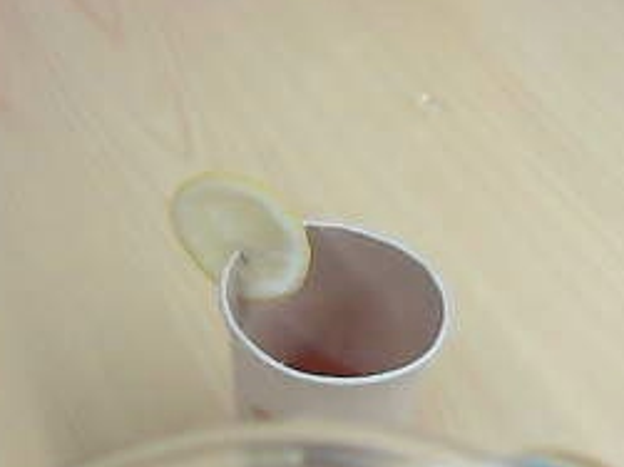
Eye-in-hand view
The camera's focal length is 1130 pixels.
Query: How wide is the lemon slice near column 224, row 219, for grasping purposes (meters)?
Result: 0.050 meters wide.
